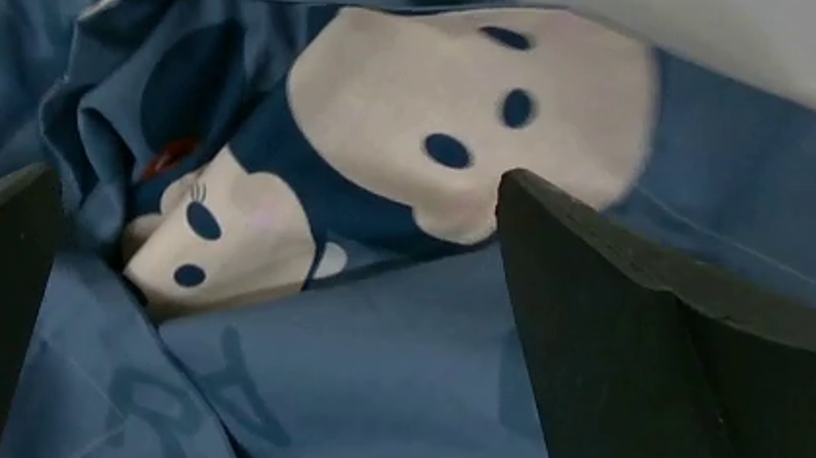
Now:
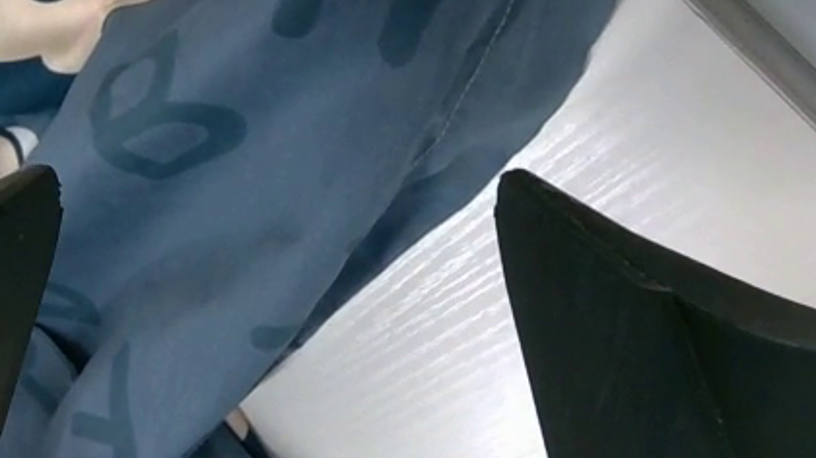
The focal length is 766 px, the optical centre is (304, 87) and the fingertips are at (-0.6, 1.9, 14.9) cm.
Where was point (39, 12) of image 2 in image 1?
[422, 165]
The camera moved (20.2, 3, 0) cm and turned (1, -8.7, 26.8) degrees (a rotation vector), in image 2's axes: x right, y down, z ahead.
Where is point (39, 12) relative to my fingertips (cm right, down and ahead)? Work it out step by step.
Same point in image 1: (422, 165)
Lens distortion: small
Corrected for the turn = (422, 165) rotated by (-1, 8.7, -26.8) degrees = (568, 90)
Parallax in x = 568 - 39 = 529 px
Pixels from centre = 568 - 304 = 264 px
Depth = (focal length · move right - pixels from centre · move ahead) / parallax = (766 · 20.2 - 264 · 0) / 529 = (15473.2 - 0) / 529 = 15473.2 / 529 = 29.2 cm
Right of the camera = (x - centre x) · depth / focal length = (39 - 304) · 29.2 / 766 = -10.1 cm
Down from the camera = (y - centre y) · depth / focal length = (12 - 87) · 29.2 / 766 = -2.9 cm
Offset = (right, down, depth) - fingertips = (-10.1, -2.9, 29.2) - (-0.6, 1.9, 14.9) = (-9.5, -4.8, 14.3) cm
Between the fingers? no
